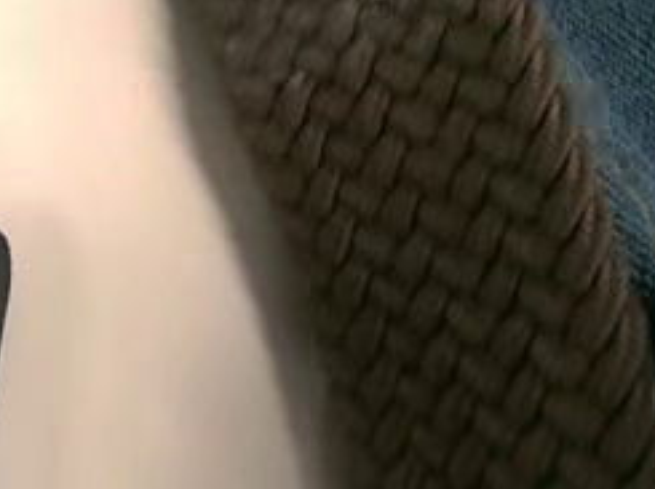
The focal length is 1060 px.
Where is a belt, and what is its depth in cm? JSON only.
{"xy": [445, 265], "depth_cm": 9.1}
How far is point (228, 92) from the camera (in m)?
0.103
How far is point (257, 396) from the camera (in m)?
0.104
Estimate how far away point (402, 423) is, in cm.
9.2
